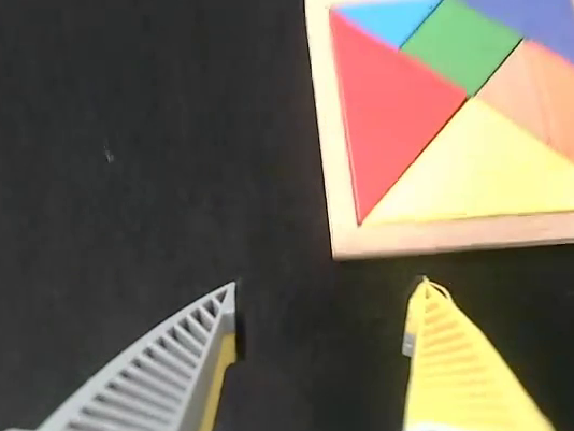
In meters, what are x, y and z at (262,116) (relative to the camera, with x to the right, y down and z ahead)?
(-0.010, -0.041, 0.200)

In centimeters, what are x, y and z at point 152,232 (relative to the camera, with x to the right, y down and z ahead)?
(-5.3, 0.7, 19.0)

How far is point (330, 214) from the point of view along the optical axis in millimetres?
186

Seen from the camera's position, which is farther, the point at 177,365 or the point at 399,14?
the point at 399,14

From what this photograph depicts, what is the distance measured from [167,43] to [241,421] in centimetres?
15.7

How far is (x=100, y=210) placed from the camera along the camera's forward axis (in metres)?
0.194

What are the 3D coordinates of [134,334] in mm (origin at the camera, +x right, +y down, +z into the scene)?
(-57, 44, 181)

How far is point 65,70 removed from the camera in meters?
0.211

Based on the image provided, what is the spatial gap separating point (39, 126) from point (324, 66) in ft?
0.404

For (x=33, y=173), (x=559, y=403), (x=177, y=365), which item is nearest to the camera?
(x=177, y=365)

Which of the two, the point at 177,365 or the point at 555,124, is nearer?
the point at 177,365

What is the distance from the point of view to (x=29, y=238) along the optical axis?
0.193 m

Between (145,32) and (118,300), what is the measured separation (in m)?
0.117

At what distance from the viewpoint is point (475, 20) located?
0.205m

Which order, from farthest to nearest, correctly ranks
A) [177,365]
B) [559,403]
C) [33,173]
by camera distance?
1. [33,173]
2. [559,403]
3. [177,365]

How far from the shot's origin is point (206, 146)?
0.649 ft

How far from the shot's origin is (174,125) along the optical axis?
201 millimetres

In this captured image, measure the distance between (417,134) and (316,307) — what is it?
0.077 meters

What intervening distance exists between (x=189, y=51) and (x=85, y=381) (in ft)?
0.457

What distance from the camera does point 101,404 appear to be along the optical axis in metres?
0.083

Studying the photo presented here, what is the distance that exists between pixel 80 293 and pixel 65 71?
0.098 m

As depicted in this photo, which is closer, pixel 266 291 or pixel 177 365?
pixel 177 365

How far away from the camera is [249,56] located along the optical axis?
0.207m
